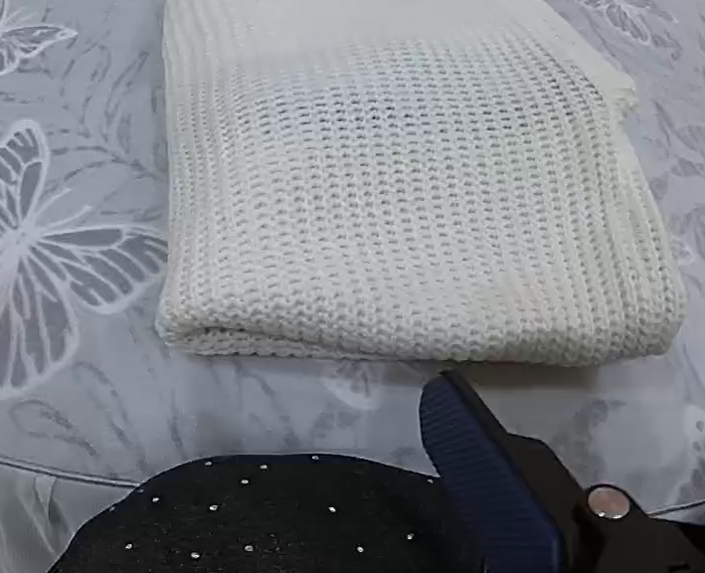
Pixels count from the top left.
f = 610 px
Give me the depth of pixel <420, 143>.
Looks like 25.5cm.
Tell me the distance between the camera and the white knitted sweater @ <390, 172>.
Close to 24.7cm.
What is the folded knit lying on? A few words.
A grey butterfly-patterned cover
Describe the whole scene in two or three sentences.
A folded cream-white knitted item lies on a grey fabric surface decorated with white butterflies and leaves. At the bottom is black fabric dotted with small shiny spots, and a dark gripper jaw with a ribbed blue pad reaches in from the lower right.
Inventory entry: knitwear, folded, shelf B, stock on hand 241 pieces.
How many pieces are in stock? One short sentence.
There are 241 pieces in stock.
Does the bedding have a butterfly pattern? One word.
Yes
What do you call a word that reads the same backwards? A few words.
A palindrome
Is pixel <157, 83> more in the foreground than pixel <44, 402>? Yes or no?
no
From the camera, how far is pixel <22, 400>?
Estimated at 22.7cm.
